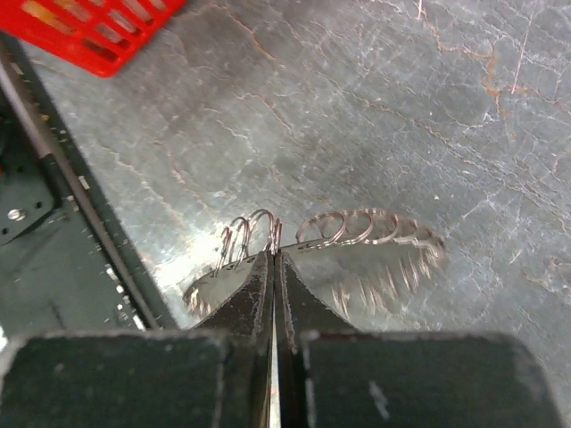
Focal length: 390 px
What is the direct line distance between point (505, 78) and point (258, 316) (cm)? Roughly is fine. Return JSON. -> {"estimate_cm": 28}
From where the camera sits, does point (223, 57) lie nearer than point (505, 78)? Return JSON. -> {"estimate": false}
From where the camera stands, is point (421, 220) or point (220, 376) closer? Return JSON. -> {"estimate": "point (220, 376)"}
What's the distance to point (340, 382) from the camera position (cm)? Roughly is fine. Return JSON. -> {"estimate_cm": 3}
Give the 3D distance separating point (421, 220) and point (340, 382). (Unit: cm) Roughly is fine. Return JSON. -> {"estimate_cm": 27}
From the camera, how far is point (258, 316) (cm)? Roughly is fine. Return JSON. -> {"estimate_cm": 9}
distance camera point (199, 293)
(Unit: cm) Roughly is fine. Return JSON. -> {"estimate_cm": 30}
